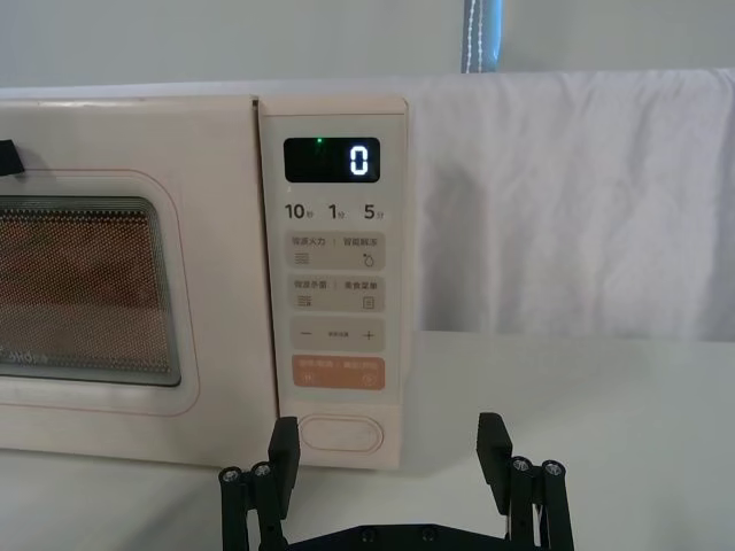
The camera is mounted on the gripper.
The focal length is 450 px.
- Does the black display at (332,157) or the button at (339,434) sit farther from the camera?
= button
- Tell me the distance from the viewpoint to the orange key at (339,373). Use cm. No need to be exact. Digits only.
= 29
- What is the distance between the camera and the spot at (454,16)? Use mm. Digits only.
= 718
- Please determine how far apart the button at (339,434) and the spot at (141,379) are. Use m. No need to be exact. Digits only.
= 0.14
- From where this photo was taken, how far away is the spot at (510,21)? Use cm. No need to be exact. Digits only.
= 71
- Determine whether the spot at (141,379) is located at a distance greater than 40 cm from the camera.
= no
